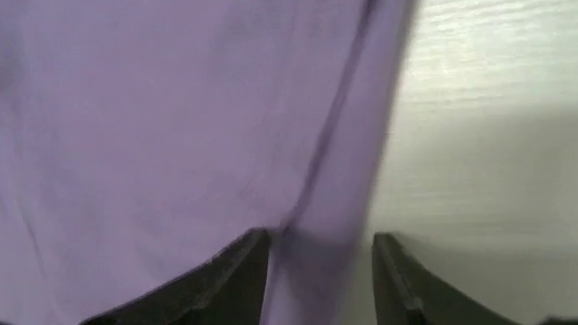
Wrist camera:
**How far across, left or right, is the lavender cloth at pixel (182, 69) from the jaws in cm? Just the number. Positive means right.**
-5.1

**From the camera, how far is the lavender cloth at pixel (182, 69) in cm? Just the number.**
16.5

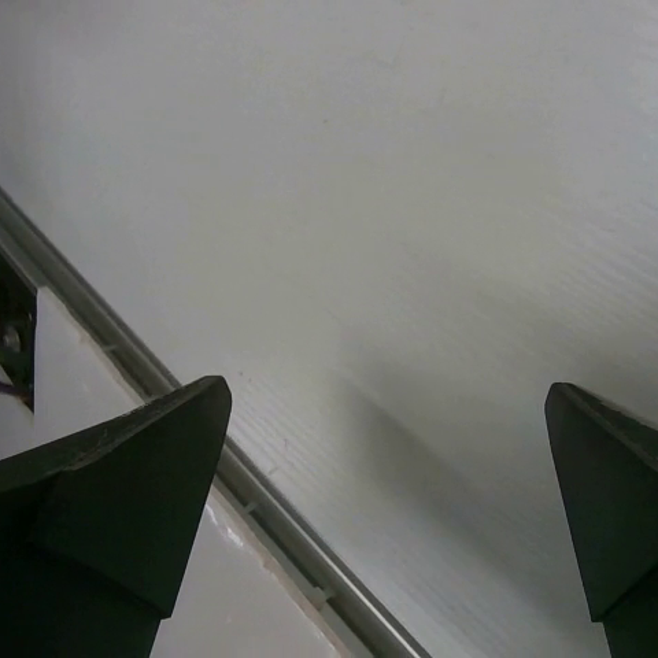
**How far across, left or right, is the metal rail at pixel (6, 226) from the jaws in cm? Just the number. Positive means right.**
-29.2

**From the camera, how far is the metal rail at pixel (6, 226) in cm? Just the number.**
39.2

